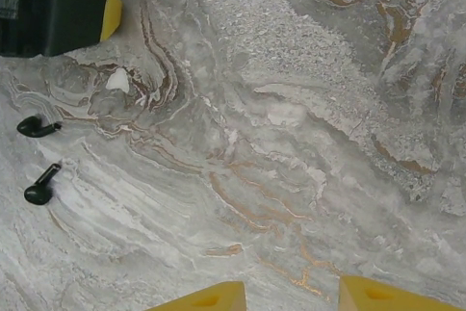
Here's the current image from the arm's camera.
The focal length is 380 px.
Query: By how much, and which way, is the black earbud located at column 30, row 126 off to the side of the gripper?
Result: 198 mm left.
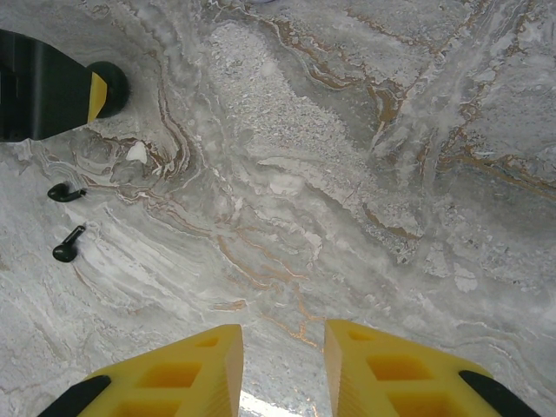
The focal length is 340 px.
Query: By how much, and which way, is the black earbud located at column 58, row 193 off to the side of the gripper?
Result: 192 mm left.
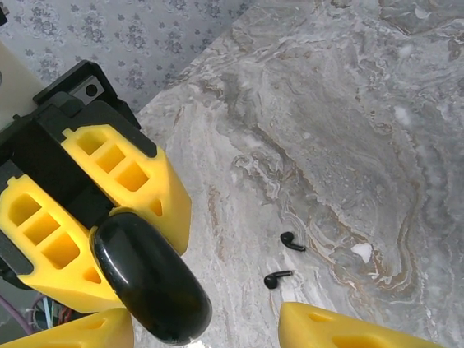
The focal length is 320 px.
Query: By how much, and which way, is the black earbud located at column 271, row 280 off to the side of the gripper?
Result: 75 mm right.
